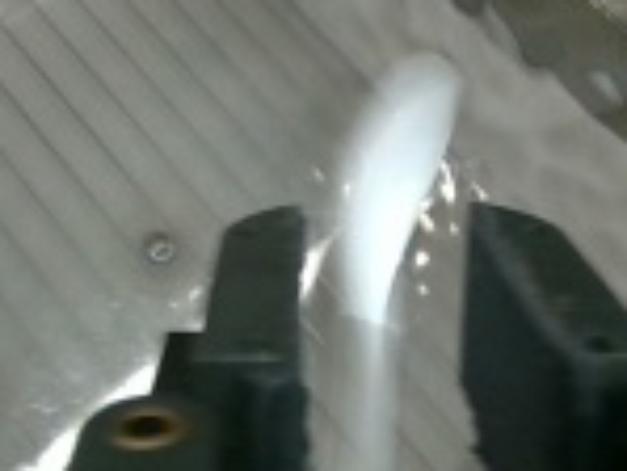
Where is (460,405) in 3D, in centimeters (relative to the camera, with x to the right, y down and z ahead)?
(3.4, 3.9, 21.0)

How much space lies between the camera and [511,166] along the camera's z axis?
0.218 m

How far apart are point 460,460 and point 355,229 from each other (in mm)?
60

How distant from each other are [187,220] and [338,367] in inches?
1.98

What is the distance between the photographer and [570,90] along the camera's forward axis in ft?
0.616

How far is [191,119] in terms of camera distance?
0.232 meters

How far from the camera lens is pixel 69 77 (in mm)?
231

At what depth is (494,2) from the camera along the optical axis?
0.190 meters

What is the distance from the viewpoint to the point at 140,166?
0.733 feet

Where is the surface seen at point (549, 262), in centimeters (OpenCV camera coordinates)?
(2.4, 0.3, 9.5)

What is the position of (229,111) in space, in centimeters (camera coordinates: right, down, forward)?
(-2.2, -3.2, 23.4)

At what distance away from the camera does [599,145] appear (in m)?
0.190

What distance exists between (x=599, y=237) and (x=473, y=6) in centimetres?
5.9

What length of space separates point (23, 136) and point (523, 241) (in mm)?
155

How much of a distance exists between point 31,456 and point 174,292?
47 millimetres

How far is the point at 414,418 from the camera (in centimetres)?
20.7

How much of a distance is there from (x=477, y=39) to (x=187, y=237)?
8.1 centimetres

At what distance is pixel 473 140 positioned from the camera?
0.225m
